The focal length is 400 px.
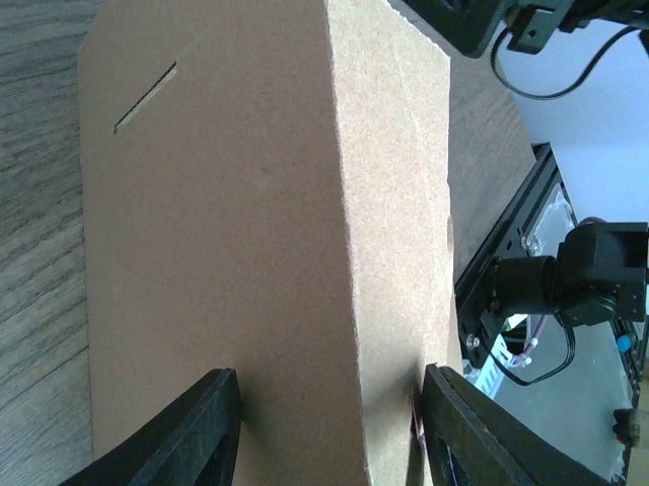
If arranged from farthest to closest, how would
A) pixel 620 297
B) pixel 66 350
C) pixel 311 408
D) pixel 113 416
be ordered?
pixel 620 297 > pixel 66 350 > pixel 113 416 > pixel 311 408

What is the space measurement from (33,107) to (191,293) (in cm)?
15.8

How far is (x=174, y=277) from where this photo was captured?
118mm

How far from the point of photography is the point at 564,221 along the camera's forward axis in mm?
639

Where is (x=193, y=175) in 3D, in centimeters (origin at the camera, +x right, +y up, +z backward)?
(-3.7, 1.9, -10.8)

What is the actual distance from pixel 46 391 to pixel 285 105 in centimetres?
18.8

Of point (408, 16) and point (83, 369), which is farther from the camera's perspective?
point (408, 16)

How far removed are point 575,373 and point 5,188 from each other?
0.712m

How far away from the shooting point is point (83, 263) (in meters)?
0.200

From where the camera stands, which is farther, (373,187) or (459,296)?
(459,296)

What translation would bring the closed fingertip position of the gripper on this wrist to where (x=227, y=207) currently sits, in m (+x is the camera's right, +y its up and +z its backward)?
(-0.025, 0.044, 0.000)

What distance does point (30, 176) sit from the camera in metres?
0.189

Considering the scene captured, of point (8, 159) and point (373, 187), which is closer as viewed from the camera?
point (373, 187)

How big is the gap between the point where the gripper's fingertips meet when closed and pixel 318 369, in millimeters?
23

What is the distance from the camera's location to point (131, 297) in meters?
0.149

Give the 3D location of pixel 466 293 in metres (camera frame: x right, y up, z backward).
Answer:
(0.146, -0.049, -0.419)

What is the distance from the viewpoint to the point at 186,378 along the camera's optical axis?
0.114 m

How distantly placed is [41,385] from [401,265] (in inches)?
7.45

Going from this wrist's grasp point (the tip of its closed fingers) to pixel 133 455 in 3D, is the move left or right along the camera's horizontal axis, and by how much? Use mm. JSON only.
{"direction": "left", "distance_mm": 29}

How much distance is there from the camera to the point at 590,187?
2.110 ft

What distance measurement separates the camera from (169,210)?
120mm

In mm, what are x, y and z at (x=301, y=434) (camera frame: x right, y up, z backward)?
(-5, -38, -79)

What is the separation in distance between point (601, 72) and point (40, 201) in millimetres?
667

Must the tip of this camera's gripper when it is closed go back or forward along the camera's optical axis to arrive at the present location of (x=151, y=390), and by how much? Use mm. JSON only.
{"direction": "forward", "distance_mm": 40}

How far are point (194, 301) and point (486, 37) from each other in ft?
0.479

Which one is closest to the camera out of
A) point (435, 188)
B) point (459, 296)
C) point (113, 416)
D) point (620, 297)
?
point (435, 188)

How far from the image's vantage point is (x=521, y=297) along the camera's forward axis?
41.0cm
